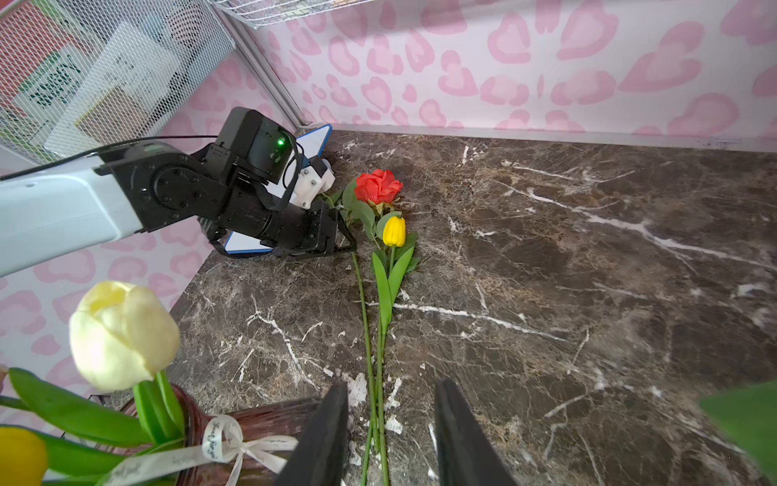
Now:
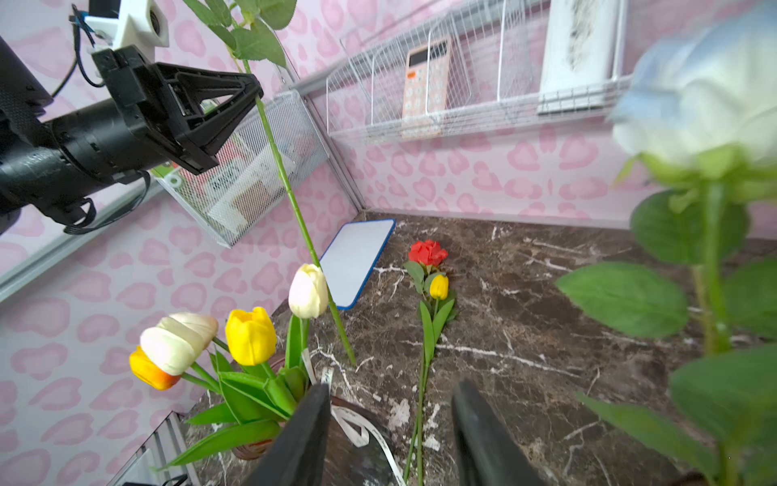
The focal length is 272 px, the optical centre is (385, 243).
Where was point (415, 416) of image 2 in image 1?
[373, 393]
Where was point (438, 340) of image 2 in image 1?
[397, 299]
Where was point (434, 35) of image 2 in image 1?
out of view
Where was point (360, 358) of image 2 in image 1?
[306, 323]
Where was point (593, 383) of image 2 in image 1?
[580, 348]
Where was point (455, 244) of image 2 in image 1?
[417, 172]
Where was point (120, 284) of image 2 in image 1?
out of view
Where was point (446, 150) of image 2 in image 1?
[402, 32]
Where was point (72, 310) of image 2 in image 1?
out of view
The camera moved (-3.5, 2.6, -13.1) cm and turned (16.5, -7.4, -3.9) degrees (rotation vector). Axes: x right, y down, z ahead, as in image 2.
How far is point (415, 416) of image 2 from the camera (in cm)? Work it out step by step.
Same point in image 1: (373, 393)
Lens distortion: small, but non-square pixels can throw off triangulation
Estimated depth ≈ 41.5 cm
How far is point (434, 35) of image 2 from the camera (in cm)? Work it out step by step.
Same point in image 1: out of view, so can't triangulate
Estimated depth ≈ 44.5 cm
